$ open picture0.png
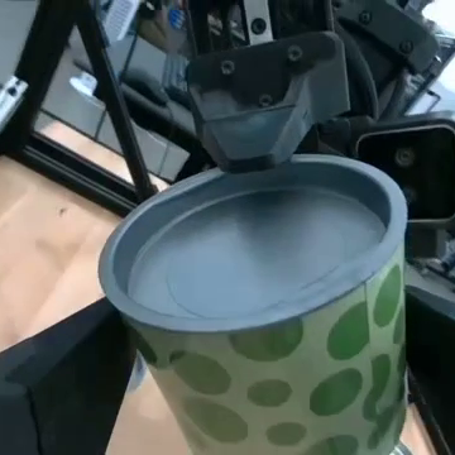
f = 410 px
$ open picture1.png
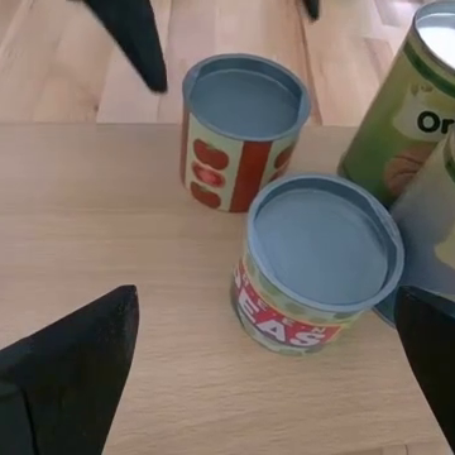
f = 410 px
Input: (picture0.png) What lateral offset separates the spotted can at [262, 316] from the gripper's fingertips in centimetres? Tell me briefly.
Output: 0.6 centimeters left, more or less.
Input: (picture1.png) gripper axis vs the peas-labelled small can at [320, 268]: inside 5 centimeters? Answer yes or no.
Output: Yes.
